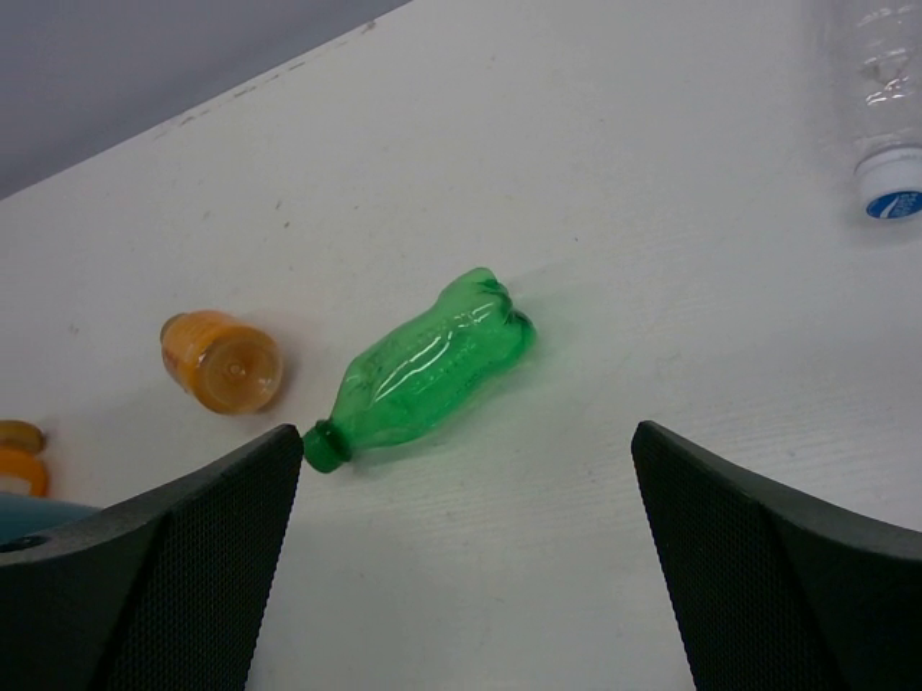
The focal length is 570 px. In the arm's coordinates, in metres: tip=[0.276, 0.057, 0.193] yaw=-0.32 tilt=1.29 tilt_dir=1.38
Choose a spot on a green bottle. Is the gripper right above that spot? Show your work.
Green bottle: at (432, 367)
Where the gripper would land: (610, 505)
Error right in the picture: about -0.087 m
Error up in the picture: about 0.077 m
Picture right, in the arm's axes = (cos(yaw), sin(yaw)) = (cos(-0.32), sin(-0.32)) = (0.949, -0.315)
Picture up, in the arm's axes = (-sin(yaw), cos(yaw)) = (0.315, 0.949)
Move = error right * picture right + error up * picture up = -0.087 * (0.949, -0.315) + 0.077 * (0.315, 0.949) = (-0.058, 0.100) m
Target = tip + move = (0.276, 0.057) + (-0.058, 0.100) = (0.218, 0.157) m
Distance to move = sqrt((-0.058)^2 + 0.100^2) = 0.116 m
Lined up (within 0.02 m)? 0.116 >= 0.02, so no
